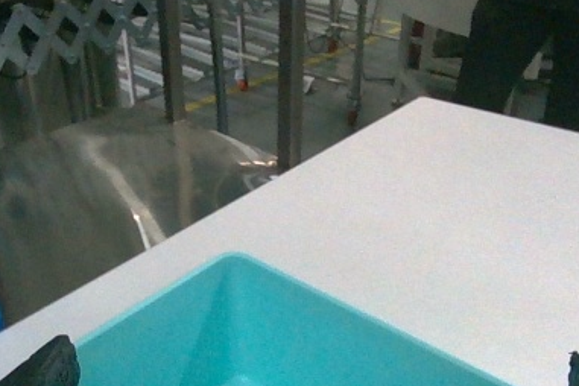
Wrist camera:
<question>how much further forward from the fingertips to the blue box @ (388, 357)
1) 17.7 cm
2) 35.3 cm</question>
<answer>1)</answer>
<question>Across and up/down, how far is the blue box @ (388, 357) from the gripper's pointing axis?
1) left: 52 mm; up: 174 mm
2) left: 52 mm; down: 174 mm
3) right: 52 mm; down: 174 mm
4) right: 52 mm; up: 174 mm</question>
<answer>3)</answer>
